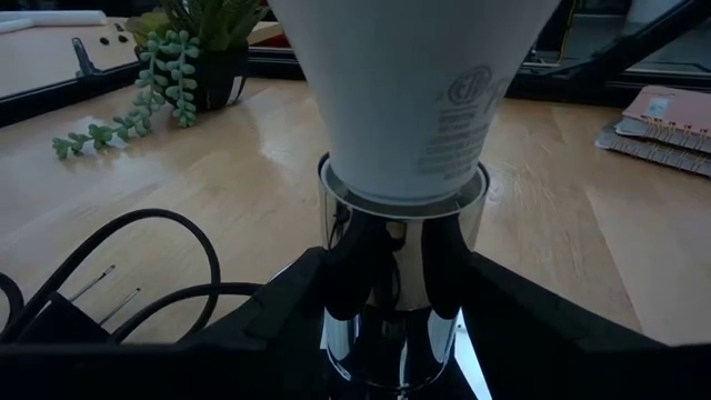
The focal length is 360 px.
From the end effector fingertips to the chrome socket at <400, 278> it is 2.3 centimetres.
